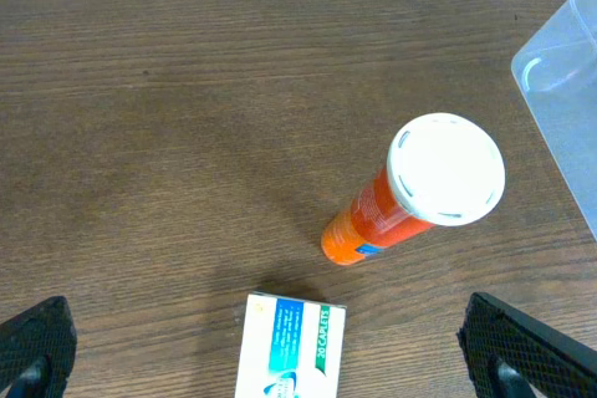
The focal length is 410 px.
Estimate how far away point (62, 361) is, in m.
0.091
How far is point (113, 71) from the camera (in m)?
0.278
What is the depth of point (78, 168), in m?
0.253
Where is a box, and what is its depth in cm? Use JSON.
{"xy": [291, 346], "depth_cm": 19.9}
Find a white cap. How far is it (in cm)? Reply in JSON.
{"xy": [447, 173], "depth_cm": 11.7}
